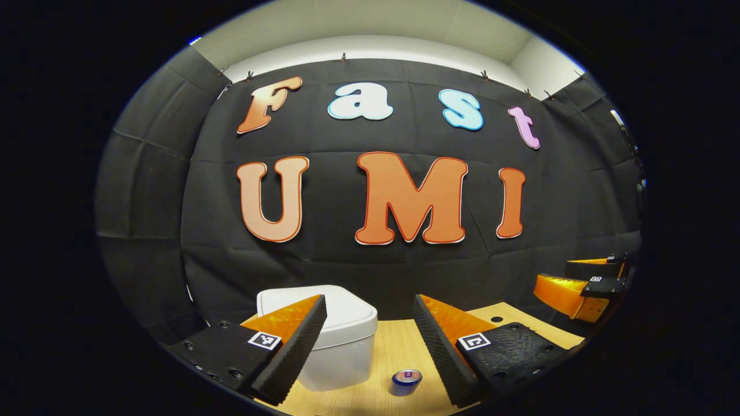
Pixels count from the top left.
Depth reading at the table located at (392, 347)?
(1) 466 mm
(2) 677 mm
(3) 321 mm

(1)

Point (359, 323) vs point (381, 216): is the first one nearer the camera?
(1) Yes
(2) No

(1)

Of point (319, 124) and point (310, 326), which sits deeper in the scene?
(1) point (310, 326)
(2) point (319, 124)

(2)

